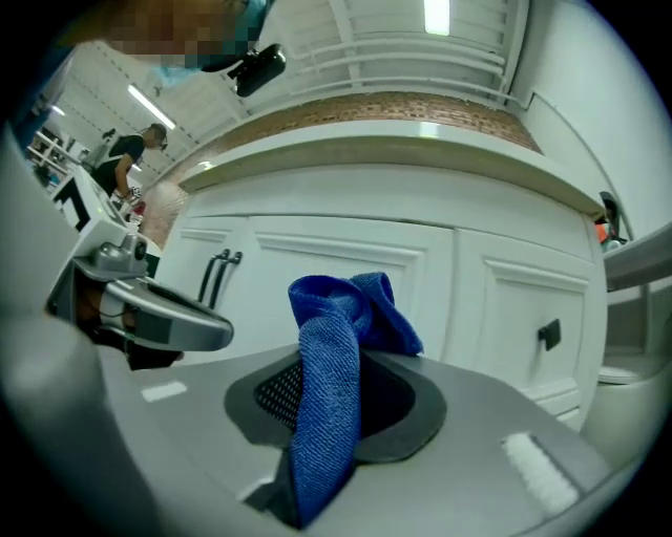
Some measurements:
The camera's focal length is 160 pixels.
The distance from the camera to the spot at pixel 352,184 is 0.201 meters.
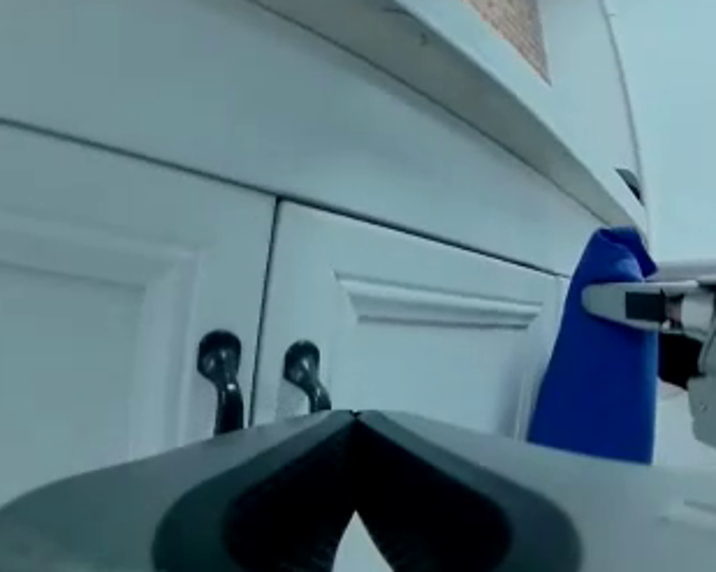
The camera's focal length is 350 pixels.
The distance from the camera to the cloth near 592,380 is 0.254 meters.
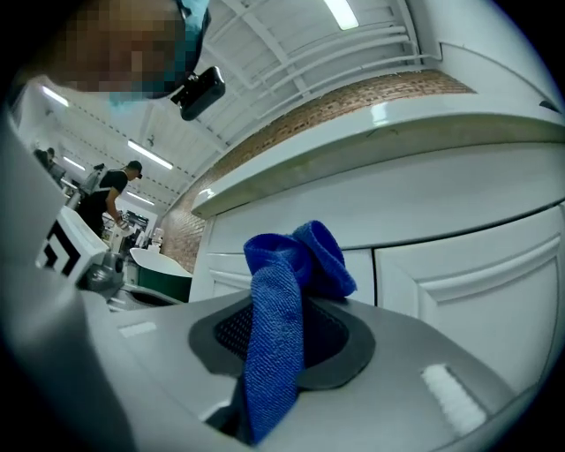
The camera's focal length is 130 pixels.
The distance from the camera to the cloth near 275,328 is 0.067 meters.
